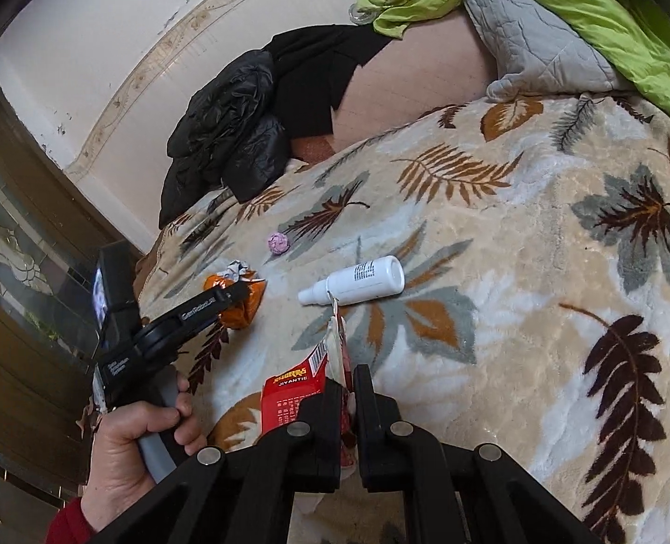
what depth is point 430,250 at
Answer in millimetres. Depth: 236 mm.
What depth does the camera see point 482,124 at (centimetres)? Around 34.2 cm.
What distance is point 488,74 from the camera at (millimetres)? The depth is 417 mm.
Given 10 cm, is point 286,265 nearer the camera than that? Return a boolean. false
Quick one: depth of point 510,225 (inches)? It's 8.2 in away.
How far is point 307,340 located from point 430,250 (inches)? ~5.1 in
